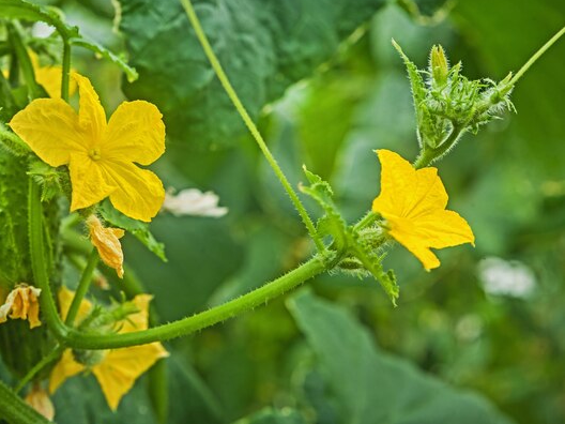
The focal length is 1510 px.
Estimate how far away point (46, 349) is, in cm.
51.4
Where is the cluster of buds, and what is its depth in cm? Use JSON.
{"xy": [452, 101], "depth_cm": 46.5}
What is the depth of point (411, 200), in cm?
45.9
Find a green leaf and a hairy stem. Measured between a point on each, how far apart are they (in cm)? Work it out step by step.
Green leaf: at (327, 207), depth ≈ 45.1 cm
Hairy stem: at (202, 316), depth ≈ 47.4 cm
Gap across the image ≈ 5.1 cm
Depth gap = 47.4 − 45.1 = 2.3 cm
Distance = √(gap across the image² + depth gap²) = √(5.1² + 2.3²) = 5.6 cm
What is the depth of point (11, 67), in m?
0.549
